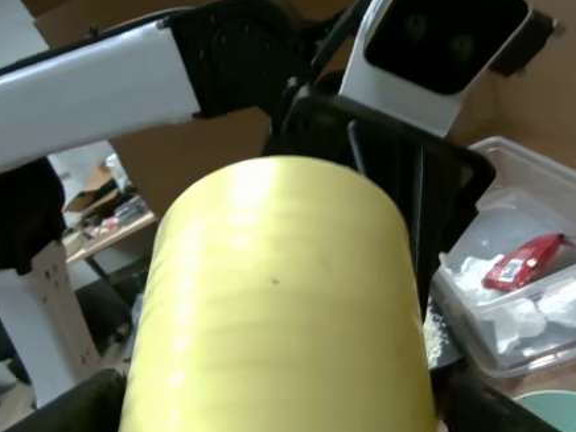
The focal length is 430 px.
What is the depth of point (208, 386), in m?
0.073
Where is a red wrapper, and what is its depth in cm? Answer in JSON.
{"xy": [525, 262], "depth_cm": 47.9}
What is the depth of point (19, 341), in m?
0.375
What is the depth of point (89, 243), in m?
1.867
